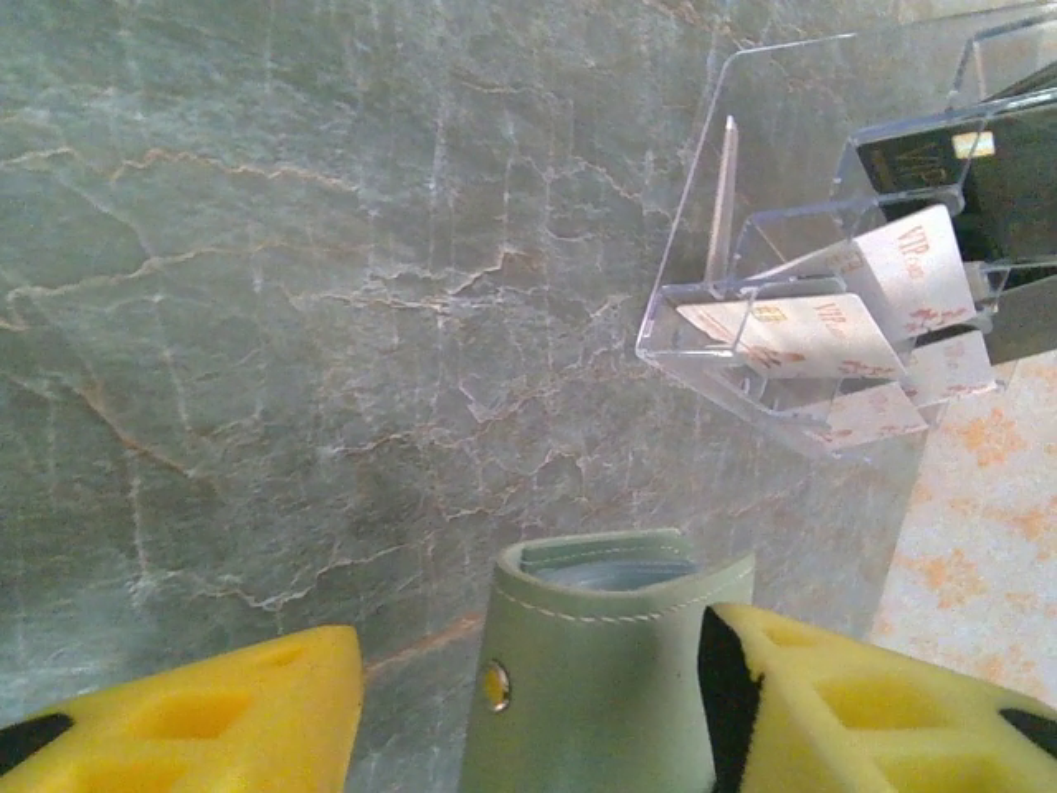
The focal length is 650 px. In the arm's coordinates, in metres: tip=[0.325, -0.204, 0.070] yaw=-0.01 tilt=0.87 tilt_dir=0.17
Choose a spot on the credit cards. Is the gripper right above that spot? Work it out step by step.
Credit cards: pixel (859, 306)
Spot straight below the gripper: (519, 633)
Gap right in the image: about 0.142 m
Gap up in the image: about 0.028 m
Image right, in the arm's axes = (cos(yaw), sin(yaw)) = (cos(-0.01), sin(-0.01)) = (1.000, -0.010)
Image up, in the arm's axes = (-sin(yaw), cos(yaw)) = (0.010, 1.000)
Move = gap right * image right + gap up * image up = 0.142 * (1.000, -0.010) + 0.028 * (0.010, 1.000) = (0.142, 0.027) m
New position = tip + move = (0.325, -0.204) + (0.142, 0.027) = (0.467, -0.177) m
Distance to move = sqrt(0.142^2 + 0.027^2) = 0.145 m
Lined up (within 0.02 m)? 0.145 >= 0.02, so no
